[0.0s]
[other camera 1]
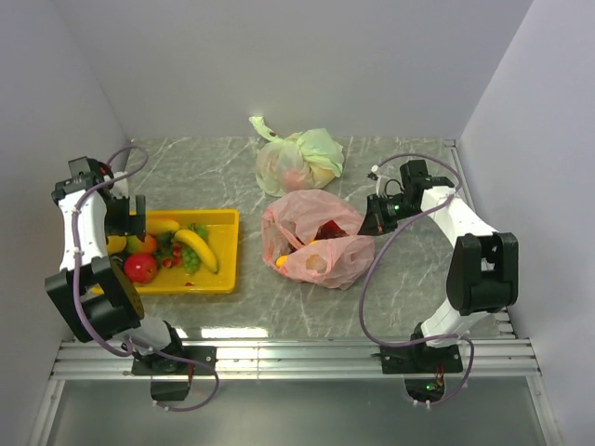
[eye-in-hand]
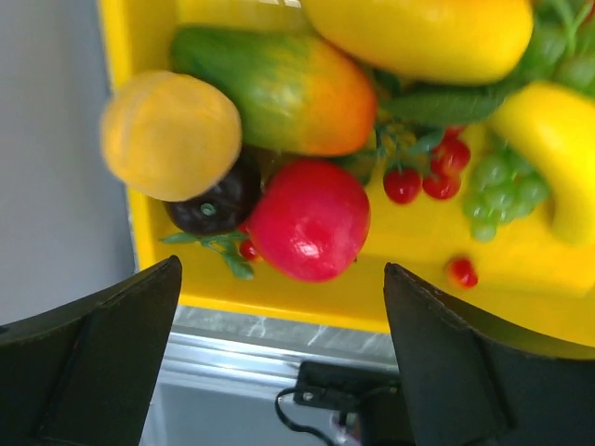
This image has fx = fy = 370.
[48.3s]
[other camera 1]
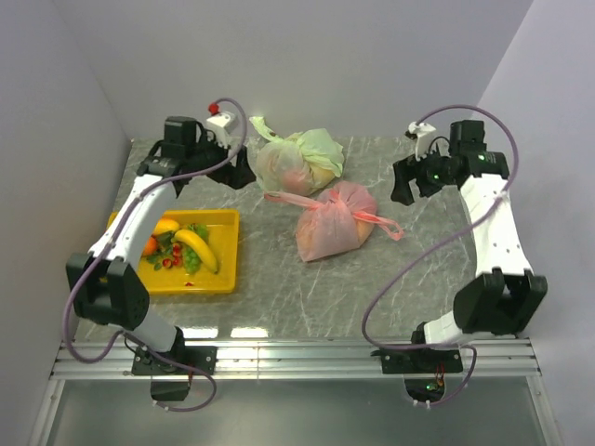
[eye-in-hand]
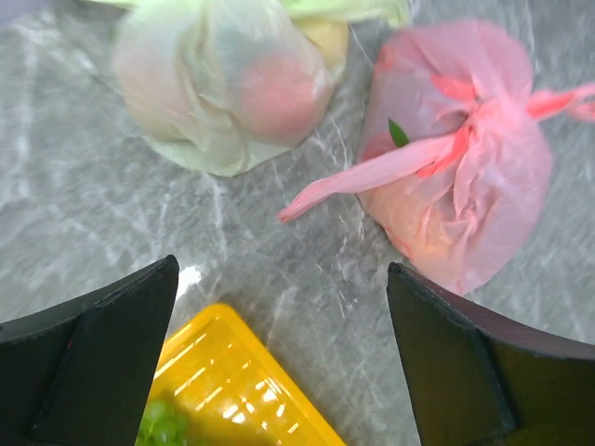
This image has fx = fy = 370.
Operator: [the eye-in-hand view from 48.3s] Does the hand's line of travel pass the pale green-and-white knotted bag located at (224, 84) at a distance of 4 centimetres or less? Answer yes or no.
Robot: No
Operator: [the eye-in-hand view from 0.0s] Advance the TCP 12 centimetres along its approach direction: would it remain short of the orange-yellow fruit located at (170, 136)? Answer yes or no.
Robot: No
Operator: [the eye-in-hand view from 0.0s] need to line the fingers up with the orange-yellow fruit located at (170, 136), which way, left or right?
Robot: Left
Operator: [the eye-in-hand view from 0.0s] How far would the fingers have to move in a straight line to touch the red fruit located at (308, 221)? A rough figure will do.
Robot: Approx. 6 centimetres
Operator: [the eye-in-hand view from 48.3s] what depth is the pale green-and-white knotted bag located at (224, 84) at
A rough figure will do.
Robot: Approx. 31 centimetres
